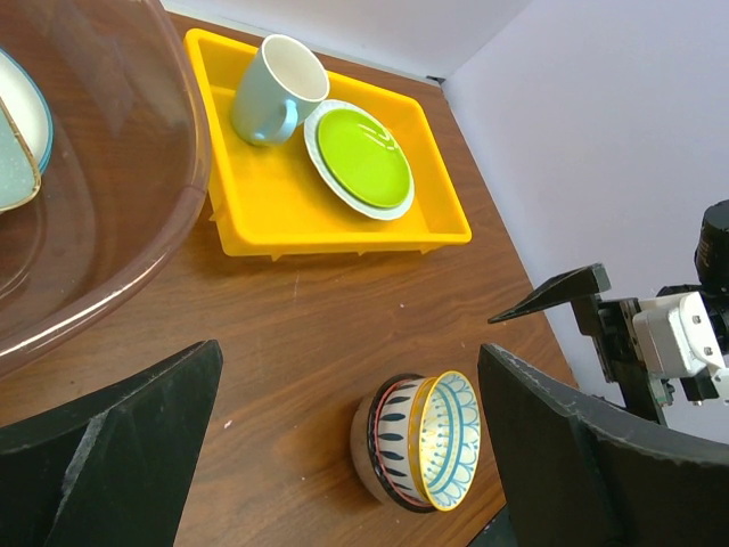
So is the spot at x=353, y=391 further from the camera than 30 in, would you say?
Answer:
nope
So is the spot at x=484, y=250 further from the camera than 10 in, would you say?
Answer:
yep
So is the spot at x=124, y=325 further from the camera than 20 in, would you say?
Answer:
nope
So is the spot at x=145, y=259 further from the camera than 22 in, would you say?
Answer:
nope
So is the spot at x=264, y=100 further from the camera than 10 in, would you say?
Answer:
yep
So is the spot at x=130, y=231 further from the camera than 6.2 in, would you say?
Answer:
yep
